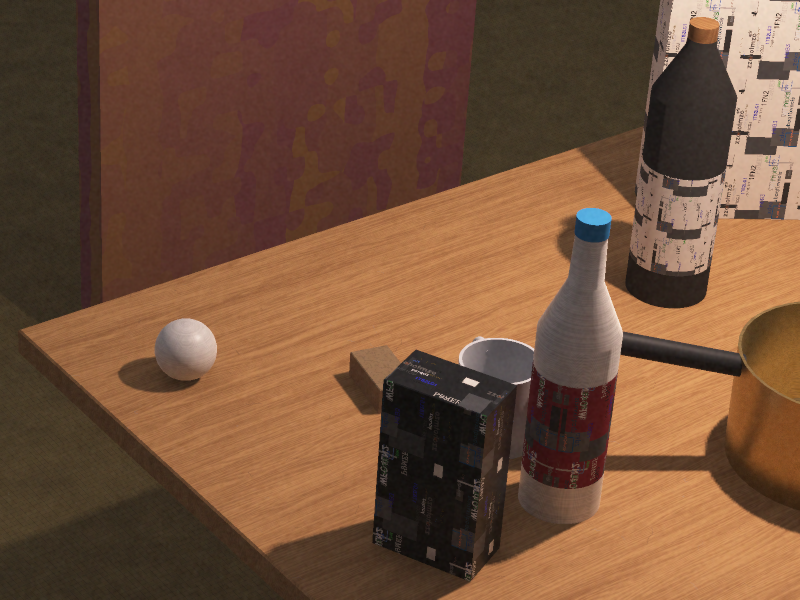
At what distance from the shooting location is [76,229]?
3635 mm

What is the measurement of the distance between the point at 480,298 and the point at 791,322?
0.35 metres

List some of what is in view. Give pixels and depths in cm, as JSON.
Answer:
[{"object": "ball", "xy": [185, 349], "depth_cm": 211.9}]

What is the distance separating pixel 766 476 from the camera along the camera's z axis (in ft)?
6.71

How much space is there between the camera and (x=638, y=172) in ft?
8.28

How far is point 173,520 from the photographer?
9.803ft

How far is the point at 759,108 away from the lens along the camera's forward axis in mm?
2431

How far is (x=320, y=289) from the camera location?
2.32 m

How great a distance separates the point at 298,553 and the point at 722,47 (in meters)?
0.80

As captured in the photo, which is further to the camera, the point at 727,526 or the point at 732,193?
the point at 732,193

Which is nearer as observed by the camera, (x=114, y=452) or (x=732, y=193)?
(x=732, y=193)

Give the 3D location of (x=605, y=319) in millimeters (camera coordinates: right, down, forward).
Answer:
(178, 17, 1904)

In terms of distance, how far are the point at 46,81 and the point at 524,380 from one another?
218.2 centimetres

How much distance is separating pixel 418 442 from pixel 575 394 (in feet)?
0.49

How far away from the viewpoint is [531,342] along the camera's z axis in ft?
7.40

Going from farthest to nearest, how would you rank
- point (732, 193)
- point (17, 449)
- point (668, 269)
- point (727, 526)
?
point (17, 449)
point (732, 193)
point (668, 269)
point (727, 526)

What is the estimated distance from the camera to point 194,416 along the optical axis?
2107 millimetres

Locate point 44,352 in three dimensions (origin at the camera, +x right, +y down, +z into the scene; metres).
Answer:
(-0.354, 0.052, 2.186)
